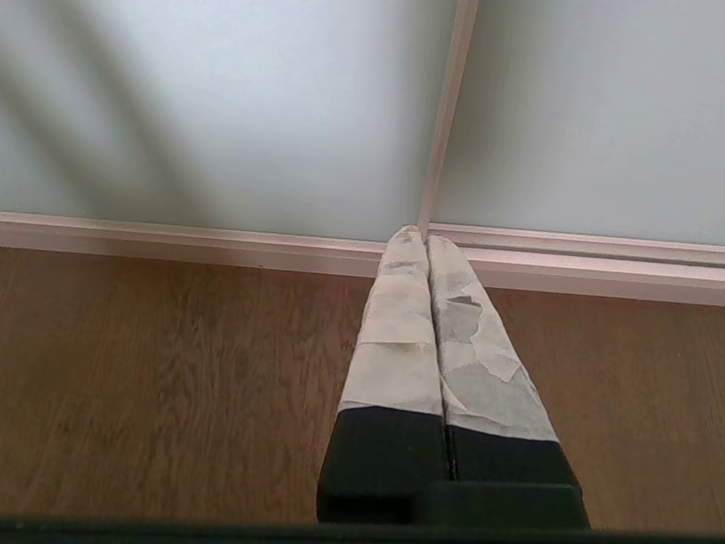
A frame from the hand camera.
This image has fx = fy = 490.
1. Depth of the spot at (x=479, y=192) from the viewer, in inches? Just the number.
21.6
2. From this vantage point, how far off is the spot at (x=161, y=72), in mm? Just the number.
450
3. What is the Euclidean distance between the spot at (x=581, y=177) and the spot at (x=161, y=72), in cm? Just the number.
42.7
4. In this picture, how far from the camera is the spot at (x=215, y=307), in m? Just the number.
0.734
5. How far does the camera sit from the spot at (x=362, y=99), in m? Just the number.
0.459
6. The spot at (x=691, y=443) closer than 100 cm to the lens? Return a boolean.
true
